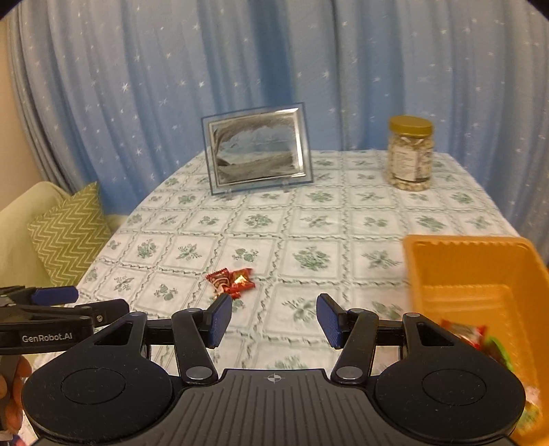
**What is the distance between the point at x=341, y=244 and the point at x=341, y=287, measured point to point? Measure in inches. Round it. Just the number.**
3

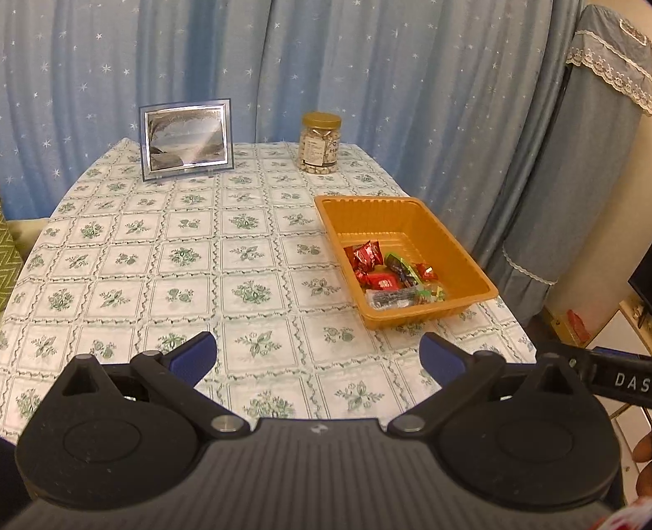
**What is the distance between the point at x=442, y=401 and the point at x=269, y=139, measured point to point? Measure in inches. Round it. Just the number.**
38

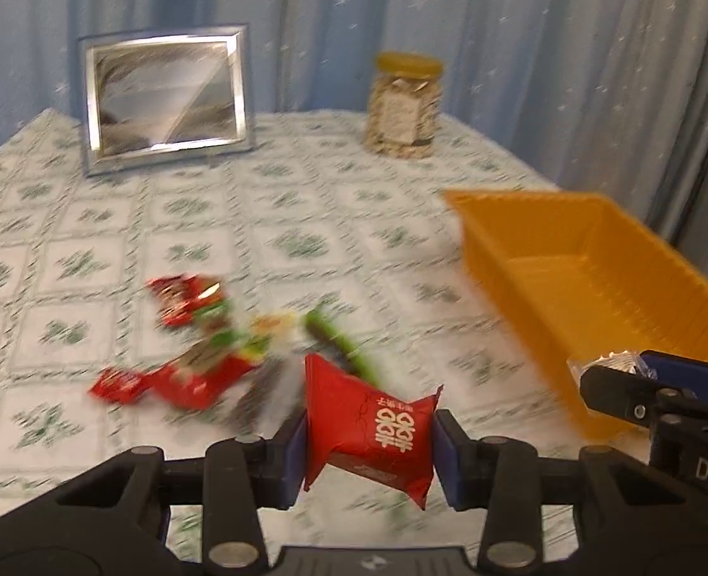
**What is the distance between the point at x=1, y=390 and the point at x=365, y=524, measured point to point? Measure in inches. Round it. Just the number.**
10

